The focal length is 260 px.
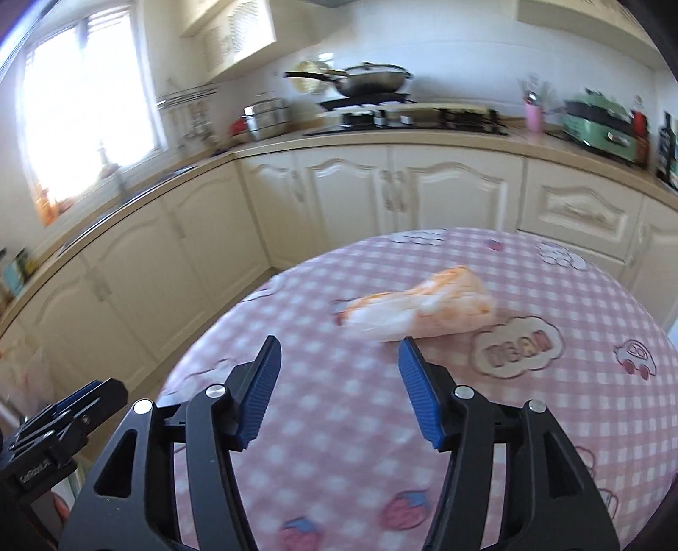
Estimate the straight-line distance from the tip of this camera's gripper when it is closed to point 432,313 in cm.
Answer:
8.2

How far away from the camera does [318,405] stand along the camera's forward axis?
174 mm

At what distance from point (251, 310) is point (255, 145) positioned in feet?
3.805

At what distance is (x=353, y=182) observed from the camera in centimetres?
86.6

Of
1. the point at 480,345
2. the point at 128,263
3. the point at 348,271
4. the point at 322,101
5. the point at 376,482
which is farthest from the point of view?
the point at 322,101

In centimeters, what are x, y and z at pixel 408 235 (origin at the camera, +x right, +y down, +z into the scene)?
(9.3, -5.5, 33.9)

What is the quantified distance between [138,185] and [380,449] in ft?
5.697

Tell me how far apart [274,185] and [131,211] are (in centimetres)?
65.0

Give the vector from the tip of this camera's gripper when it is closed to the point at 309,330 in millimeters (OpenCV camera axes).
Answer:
(-28, 13, 107)

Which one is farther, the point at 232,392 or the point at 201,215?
the point at 201,215

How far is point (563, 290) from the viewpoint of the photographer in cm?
20.4

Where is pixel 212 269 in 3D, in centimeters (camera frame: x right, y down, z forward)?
(-62.6, -3.5, 119.9)

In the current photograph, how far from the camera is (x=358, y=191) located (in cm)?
87.9

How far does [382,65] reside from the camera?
2.419 feet

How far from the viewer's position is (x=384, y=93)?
79.8 cm

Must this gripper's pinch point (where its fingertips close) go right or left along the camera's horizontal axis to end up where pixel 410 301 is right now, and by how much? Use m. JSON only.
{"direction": "right", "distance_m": 0.049}

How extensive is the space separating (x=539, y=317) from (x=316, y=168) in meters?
0.895

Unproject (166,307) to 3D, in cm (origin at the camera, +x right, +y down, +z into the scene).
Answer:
(-79.6, 14.6, 102.1)

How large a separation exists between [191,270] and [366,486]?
4.002ft

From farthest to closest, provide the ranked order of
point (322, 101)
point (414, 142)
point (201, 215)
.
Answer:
point (322, 101) > point (201, 215) > point (414, 142)

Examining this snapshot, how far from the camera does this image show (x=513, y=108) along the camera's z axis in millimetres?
767

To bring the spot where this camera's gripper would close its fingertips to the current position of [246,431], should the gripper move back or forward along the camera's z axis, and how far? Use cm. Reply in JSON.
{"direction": "back", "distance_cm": 6.1}

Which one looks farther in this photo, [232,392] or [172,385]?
[172,385]

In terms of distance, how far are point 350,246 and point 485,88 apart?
1101 millimetres

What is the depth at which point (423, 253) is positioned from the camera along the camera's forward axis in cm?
30.0

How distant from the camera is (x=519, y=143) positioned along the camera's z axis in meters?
0.481

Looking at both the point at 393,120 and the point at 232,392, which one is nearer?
the point at 232,392
